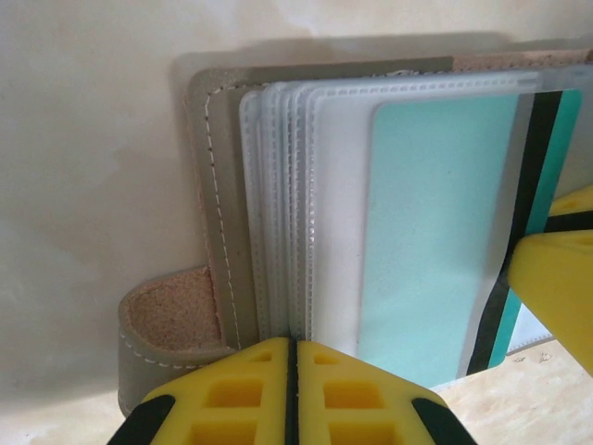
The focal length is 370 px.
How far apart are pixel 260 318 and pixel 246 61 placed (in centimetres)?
5.6

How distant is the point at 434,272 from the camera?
9.3 centimetres

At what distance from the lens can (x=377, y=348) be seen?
0.321 ft

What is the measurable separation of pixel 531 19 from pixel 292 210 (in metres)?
0.076

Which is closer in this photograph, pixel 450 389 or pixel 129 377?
pixel 129 377

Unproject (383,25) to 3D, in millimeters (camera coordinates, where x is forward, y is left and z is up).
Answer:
(77, -20, 42)

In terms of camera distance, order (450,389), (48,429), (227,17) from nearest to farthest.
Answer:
(227,17) < (48,429) < (450,389)

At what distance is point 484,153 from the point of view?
0.083 metres

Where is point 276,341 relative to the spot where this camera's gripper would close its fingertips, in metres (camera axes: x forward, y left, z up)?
(-0.007, 0.004, 0.007)

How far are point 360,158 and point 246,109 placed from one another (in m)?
0.024

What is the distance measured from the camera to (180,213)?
78 millimetres

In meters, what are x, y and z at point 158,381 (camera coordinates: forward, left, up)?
(0.077, 0.028, -0.033)

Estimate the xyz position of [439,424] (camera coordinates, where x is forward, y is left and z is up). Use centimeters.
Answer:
(5.7, -2.3, -3.1)

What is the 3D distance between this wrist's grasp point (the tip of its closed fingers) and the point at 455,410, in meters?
0.092

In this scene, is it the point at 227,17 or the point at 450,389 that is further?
the point at 450,389

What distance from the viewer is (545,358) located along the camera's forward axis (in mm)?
153

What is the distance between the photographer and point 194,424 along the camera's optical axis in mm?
58

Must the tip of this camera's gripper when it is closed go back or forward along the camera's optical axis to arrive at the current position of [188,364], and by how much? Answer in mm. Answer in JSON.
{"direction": "back", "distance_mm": 17}

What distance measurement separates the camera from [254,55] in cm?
7.1

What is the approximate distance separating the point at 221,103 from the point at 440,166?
0.161 ft

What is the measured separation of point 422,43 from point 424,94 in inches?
0.65

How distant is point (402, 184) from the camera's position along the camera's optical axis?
0.080m

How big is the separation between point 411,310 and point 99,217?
0.078 m

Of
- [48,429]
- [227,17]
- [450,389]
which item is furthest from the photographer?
[450,389]

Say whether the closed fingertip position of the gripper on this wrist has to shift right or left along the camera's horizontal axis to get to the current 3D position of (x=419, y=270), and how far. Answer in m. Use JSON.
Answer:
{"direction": "right", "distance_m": 0.032}

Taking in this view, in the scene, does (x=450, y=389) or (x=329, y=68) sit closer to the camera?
(x=329, y=68)

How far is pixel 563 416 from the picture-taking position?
0.592 ft
